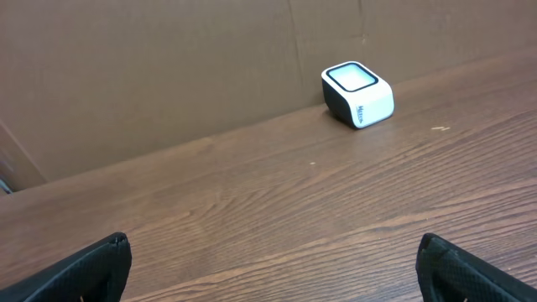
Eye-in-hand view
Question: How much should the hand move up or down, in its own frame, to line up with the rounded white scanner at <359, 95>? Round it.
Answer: 5 centimetres down

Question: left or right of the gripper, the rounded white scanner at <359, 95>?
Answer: right

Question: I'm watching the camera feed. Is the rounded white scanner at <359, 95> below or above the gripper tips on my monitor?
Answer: above

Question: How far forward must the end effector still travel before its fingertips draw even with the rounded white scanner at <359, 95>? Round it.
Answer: 40 centimetres

